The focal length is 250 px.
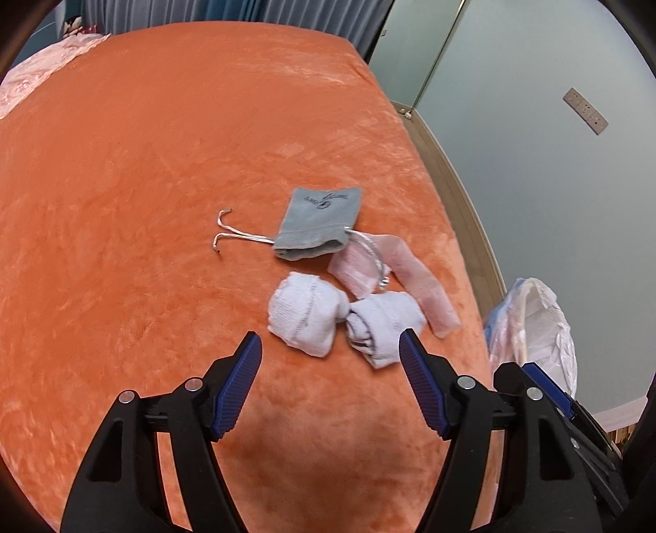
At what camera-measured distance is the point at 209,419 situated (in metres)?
0.063

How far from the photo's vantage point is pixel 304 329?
0.561ft

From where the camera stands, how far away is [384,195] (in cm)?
30.7

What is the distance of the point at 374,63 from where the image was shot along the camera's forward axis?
53.76 inches

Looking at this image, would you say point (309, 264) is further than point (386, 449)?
Yes

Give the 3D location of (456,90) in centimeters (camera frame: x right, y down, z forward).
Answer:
(82.8, -113.8, 118.9)

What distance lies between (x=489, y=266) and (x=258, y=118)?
1157mm

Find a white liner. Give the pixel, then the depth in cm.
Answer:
(536, 328), 35.0 cm

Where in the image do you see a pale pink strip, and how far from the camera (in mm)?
(413, 278), 234 mm

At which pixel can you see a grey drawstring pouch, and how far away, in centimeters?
(320, 223), 22.2 centimeters

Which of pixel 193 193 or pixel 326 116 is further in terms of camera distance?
pixel 326 116

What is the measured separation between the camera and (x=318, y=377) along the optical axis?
7.27 inches

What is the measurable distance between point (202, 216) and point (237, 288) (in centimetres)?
8.3

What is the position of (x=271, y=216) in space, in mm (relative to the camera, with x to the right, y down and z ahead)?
(-57, -49, 243)

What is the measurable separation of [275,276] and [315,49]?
0.818m

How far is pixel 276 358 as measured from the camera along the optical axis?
0.598 feet

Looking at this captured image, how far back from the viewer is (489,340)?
27.8 cm

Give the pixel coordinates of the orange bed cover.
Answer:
[143, 164]

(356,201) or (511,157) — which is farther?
(511,157)

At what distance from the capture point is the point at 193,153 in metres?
0.253

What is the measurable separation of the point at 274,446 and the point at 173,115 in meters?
0.428
